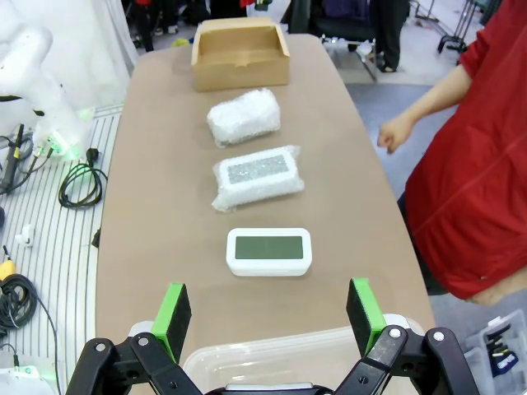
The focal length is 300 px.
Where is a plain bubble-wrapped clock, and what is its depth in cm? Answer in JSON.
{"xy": [244, 115], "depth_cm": 60.6}
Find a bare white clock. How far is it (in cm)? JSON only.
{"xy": [269, 251], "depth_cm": 47.3}
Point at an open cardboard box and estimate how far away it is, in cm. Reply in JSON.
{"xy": [240, 53], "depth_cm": 82.3}
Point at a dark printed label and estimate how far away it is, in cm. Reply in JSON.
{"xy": [256, 176], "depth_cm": 53.5}
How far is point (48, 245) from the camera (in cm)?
66.3
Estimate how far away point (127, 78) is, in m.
0.923
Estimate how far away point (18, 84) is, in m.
0.503
